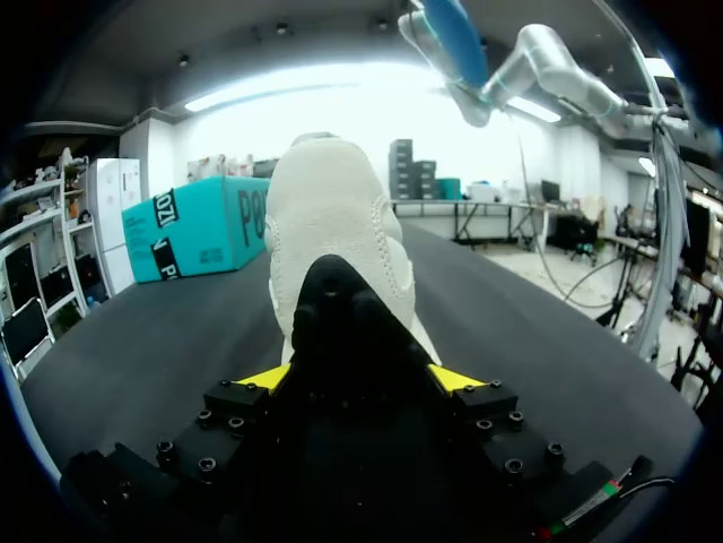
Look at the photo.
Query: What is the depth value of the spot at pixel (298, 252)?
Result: 3.9 in
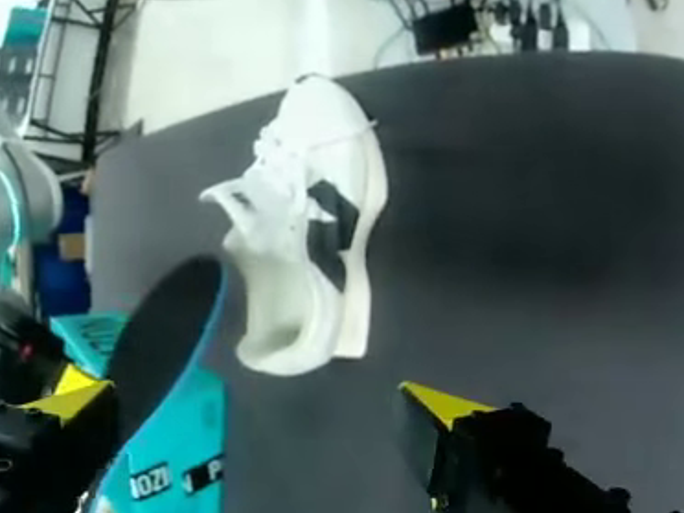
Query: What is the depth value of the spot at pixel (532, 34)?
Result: 30.5 in
